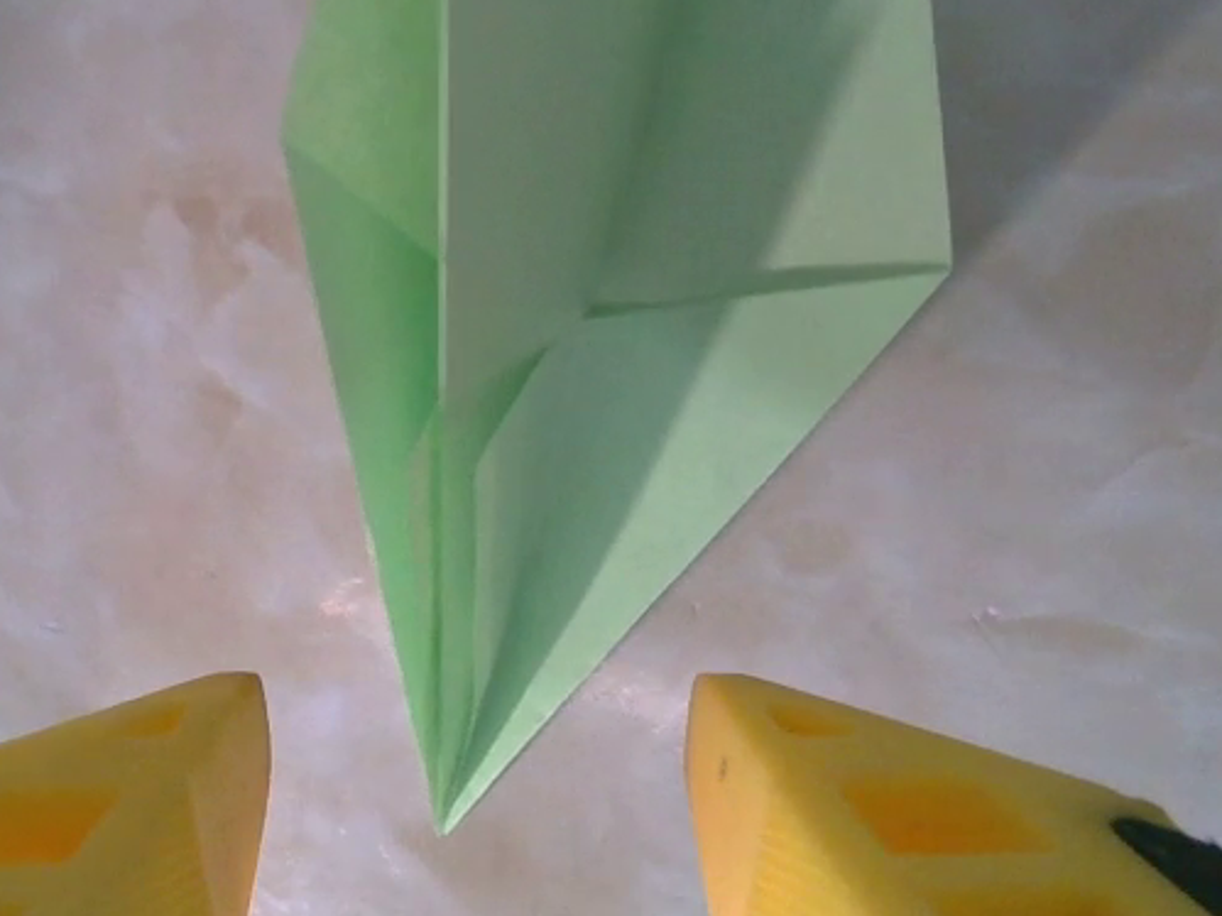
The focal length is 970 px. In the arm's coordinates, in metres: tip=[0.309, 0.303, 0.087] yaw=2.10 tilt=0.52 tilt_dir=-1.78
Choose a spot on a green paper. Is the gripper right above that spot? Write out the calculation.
Green paper: pixel (611, 138)
Going straight down, the gripper lands at: (642, 530)
Offset right in the picture ≈ -0.004 m
Offset up in the picture ≈ 0.061 m
Picture right, in the arm's axes = (cos(yaw), sin(yaw)) = (cos(2.10), sin(2.10)) = (-0.505, 0.863)
Picture up, in the arm's axes = (-sin(yaw), cos(yaw)) = (-0.863, -0.505)
Move = offset right · picture right + offset up · picture up = -0.004 · (-0.505, 0.863) + 0.061 · (-0.863, -0.505) = (-0.051, -0.034) m
Target = tip + move = (0.309, 0.303) + (-0.051, -0.034) = (0.258, 0.269) m
Distance to move = √((-0.051)² + (-0.034)²) = 0.061 m
Lined up (within 0.02 m)? 0.061 ≥ 0.02, so no
